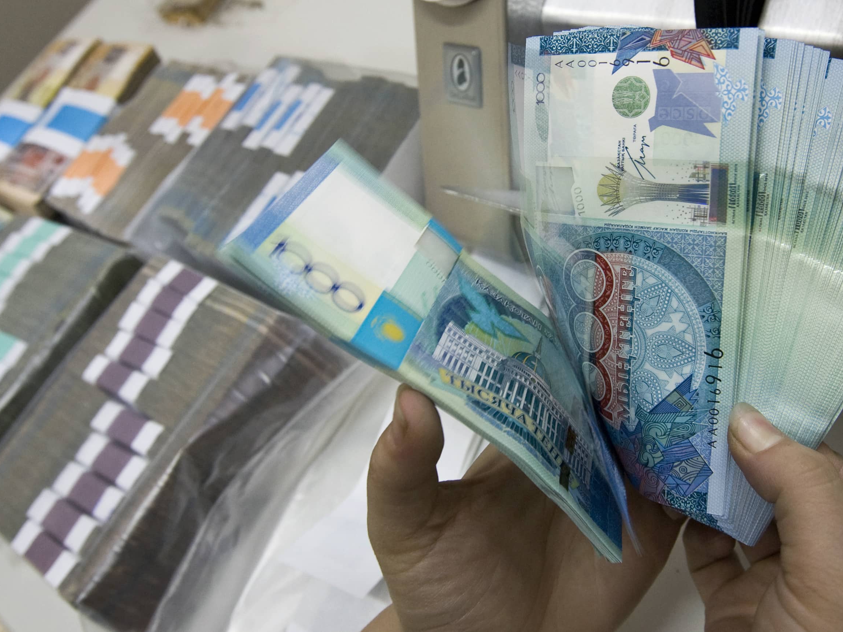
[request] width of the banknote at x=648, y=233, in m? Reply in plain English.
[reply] Probably around 0.059 m.
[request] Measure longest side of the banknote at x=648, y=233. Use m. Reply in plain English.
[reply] It's 0.129 m long.
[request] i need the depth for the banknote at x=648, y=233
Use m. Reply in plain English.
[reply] 0.207 m from the camera.
